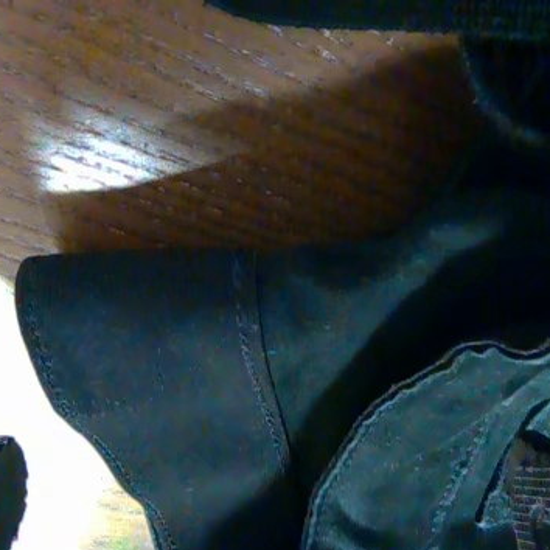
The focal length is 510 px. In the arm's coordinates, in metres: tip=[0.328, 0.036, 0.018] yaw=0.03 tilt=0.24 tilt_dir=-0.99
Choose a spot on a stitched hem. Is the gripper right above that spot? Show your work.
Stitched hem: pixel (250, 334)
Where the gripper would land: (244, 411)
Offset right in the picture: about 0.002 m
Offset up in the picture: about 0.017 m
Picture right, in the arm's axes = (cos(yaw), sin(yaw)) = (cos(0.03), sin(0.03)) = (1.000, 0.030)
Picture up, in the arm's axes = (-sin(yaw), cos(yaw)) = (-0.030, 1.000)
Move = offset right * picture right + offset up * picture up = 0.002 * (1.000, 0.030) + 0.017 * (-0.030, 1.000) = (0.001, 0.017) m
New position = tip + move = (0.328, 0.036) + (0.001, 0.017) = (0.329, 0.053) m
Distance to move = sqrt(0.001^2 + 0.017^2) = 0.017 m
Lined up (within 0.02 m)? 0.017 < 0.02, so yes
